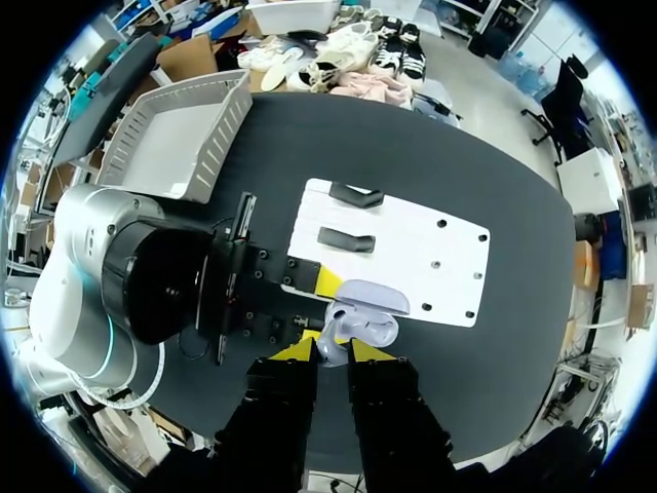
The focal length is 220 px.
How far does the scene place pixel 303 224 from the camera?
0.286m

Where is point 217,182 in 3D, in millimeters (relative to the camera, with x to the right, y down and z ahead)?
(-188, -123, 300)

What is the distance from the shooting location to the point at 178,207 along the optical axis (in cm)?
29.8

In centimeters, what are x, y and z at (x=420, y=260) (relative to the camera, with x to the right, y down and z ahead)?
(12.0, 0.3, 28.2)

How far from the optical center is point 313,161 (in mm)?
301

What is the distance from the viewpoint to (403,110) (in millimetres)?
308

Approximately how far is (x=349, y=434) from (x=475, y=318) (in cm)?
28.2

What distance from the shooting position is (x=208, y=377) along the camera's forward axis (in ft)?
0.918

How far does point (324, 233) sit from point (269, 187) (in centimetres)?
12.0

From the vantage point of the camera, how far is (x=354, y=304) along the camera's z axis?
133 millimetres

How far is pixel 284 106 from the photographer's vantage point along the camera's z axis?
310mm

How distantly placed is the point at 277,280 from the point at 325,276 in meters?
0.033

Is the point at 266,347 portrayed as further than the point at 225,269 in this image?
Yes

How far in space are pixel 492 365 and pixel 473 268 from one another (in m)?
0.194

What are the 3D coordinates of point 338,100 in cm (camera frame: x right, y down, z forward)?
(0.9, -27.9, 31.0)

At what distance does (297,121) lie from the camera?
30.7 centimetres

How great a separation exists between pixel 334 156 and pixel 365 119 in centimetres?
9.5

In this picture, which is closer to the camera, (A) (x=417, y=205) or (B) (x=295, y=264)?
(B) (x=295, y=264)

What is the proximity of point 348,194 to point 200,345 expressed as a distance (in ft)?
1.061

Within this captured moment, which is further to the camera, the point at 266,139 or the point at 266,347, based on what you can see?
the point at 266,139

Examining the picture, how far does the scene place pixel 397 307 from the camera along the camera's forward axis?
123 millimetres
